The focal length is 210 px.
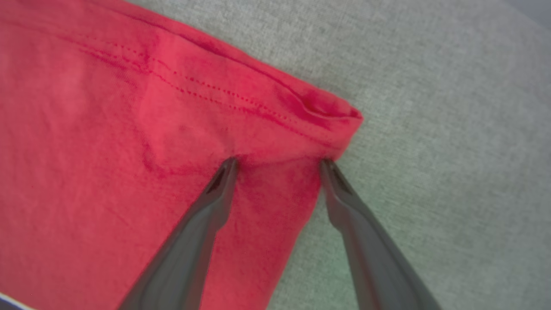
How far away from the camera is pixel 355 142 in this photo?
9.6 cm

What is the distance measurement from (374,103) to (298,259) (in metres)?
0.082

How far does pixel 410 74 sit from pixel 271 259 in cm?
10.7

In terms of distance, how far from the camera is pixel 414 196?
97 millimetres

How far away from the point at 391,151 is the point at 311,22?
0.222ft

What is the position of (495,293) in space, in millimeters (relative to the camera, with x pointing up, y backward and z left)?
(-79, -108, -125)

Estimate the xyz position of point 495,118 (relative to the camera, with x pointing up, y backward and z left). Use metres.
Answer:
(0.016, -0.093, -0.103)

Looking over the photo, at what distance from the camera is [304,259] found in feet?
0.331

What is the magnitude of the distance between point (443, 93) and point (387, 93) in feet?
0.083

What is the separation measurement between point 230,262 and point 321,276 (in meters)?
0.045

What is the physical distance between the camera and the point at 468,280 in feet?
0.343

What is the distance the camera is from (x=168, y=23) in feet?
0.305

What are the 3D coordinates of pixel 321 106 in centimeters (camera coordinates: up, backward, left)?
(2.1, -9.3, -2.1)

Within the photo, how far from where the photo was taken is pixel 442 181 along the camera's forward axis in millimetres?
96

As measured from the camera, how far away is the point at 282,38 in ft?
0.303

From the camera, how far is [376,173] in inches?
3.82

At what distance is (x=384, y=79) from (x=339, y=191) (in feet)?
0.181

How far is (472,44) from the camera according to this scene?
9.0 centimetres
